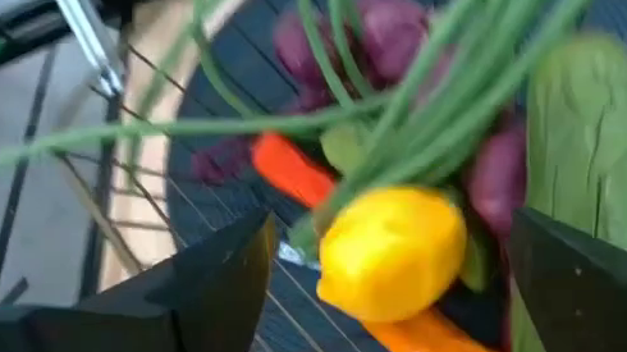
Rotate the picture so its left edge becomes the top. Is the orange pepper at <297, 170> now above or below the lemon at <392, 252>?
Above
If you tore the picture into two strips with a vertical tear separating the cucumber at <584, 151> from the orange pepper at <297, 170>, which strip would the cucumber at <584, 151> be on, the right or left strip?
Right
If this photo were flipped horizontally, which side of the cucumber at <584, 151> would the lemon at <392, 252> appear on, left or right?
Right
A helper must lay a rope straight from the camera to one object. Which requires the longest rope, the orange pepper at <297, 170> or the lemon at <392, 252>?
The orange pepper
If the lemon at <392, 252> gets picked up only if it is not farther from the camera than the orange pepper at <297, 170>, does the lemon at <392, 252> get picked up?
Yes
